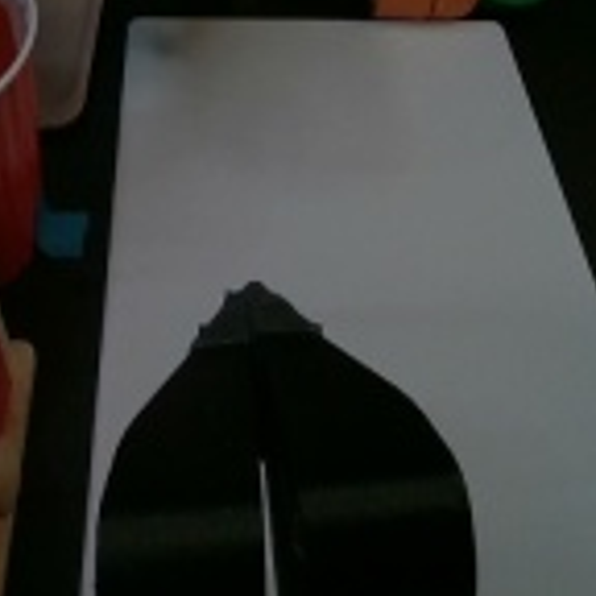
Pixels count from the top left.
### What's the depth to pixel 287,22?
0.436 metres

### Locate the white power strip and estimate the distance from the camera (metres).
I can't spot any white power strip.

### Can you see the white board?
yes

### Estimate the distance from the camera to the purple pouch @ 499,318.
I can't see the purple pouch here.

